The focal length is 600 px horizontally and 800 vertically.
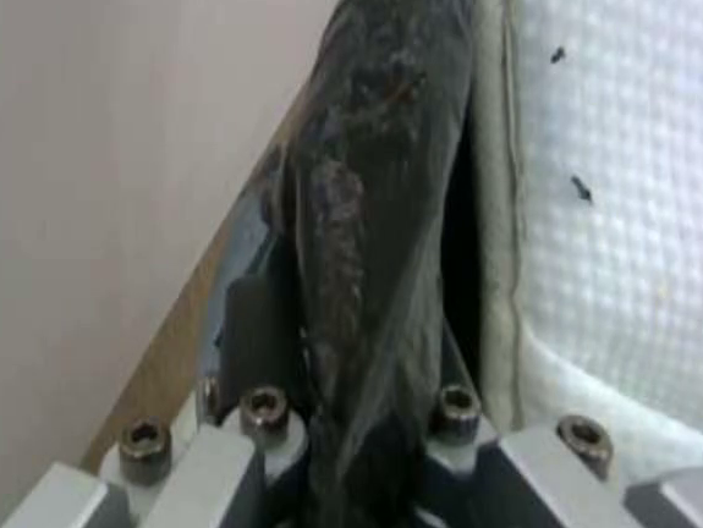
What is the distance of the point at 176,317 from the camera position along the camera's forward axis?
56.3 centimetres

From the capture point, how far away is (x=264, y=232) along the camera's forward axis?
114 millimetres

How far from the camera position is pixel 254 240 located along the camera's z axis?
0.115m

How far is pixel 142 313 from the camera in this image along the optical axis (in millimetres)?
519
